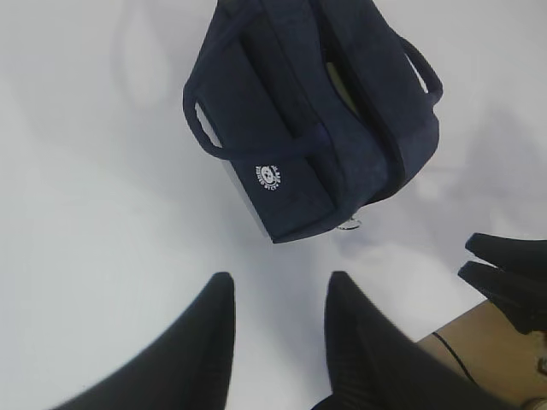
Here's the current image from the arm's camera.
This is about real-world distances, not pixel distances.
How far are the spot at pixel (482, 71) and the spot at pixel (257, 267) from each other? About 477 millimetres
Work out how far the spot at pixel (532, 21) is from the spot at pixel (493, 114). About 216 millimetres
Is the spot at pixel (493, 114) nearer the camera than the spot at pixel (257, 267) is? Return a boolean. False
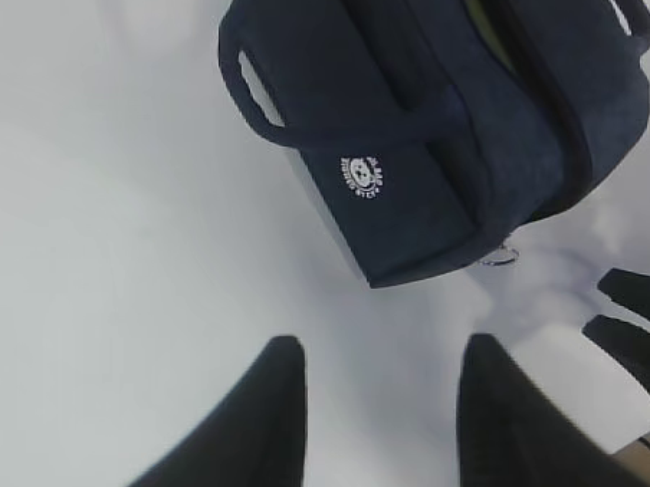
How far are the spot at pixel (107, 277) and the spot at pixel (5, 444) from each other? About 112 millimetres
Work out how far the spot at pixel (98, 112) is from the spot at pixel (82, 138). About 21 millimetres
